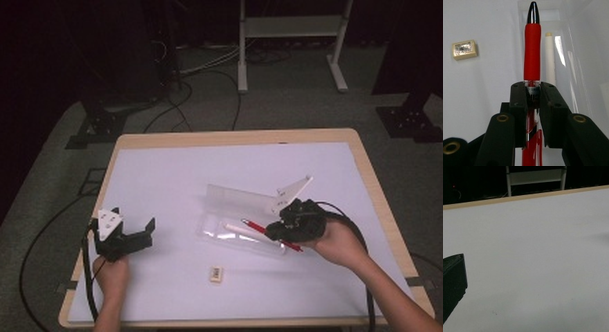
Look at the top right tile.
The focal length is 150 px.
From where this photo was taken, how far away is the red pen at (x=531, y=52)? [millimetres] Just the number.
92

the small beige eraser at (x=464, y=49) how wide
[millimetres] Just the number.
35

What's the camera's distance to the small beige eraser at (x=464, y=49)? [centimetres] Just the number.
21

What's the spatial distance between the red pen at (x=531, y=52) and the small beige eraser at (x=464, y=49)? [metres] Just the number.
0.15

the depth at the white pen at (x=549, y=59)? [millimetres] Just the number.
220

